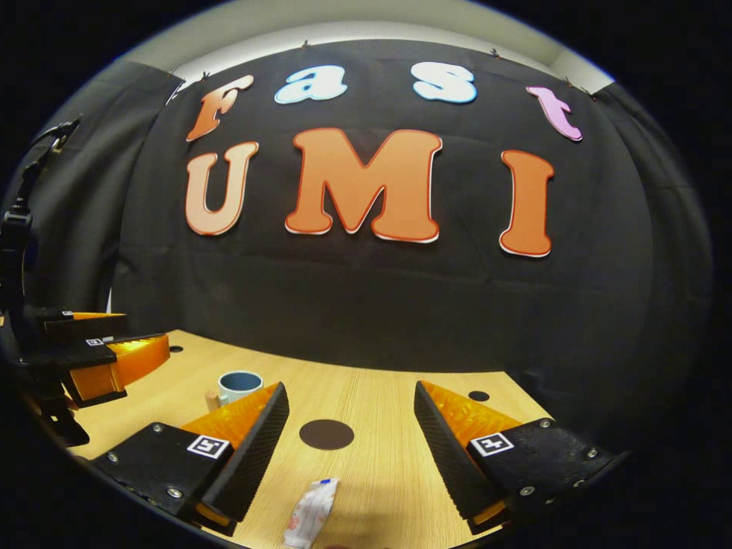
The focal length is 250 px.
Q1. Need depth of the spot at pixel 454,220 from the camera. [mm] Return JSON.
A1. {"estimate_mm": 482}

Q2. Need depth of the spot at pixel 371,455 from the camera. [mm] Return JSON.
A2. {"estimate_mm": 266}

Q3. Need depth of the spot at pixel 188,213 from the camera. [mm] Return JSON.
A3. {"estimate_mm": 536}

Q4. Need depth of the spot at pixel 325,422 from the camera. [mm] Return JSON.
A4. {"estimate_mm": 341}

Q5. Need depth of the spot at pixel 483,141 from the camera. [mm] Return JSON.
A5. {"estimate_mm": 439}

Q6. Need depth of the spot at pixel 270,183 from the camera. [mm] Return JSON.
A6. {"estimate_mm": 512}

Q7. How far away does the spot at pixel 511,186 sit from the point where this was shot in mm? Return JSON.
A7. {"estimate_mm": 450}

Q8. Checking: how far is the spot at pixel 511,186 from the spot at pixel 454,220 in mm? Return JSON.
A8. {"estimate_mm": 178}

